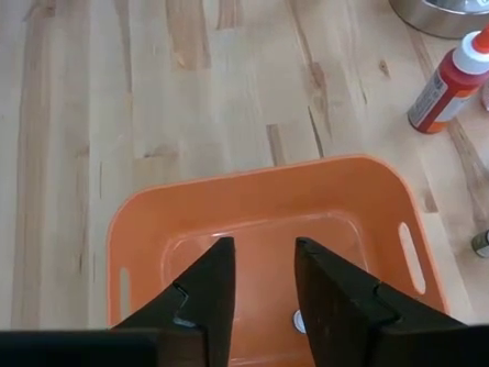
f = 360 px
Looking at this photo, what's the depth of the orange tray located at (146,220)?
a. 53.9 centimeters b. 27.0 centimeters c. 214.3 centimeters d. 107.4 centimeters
b. 27.0 centimeters
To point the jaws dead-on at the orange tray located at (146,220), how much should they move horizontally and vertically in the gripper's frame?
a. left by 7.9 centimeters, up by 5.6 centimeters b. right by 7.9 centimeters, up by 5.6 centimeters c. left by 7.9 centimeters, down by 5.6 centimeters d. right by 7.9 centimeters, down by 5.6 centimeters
c. left by 7.9 centimeters, down by 5.6 centimeters
